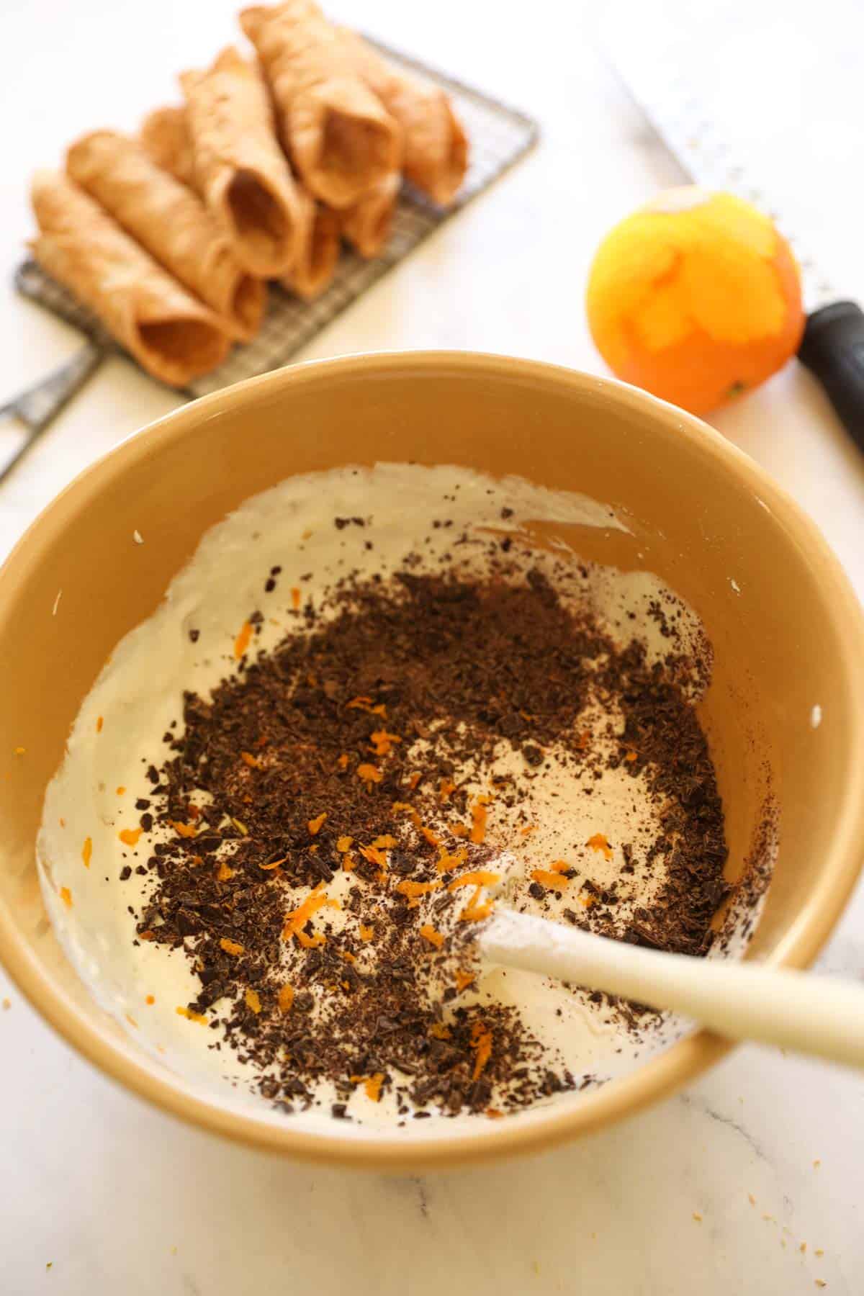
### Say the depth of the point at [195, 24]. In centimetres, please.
The point at [195, 24] sits about 66.8 centimetres away.

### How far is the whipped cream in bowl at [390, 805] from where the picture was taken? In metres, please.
Approximately 0.451 metres.

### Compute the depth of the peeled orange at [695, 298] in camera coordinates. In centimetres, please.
That's 47.6 centimetres.

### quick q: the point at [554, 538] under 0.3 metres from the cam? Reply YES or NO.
NO

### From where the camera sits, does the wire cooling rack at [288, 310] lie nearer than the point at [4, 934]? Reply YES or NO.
NO

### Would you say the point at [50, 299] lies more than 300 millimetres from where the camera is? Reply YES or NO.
YES

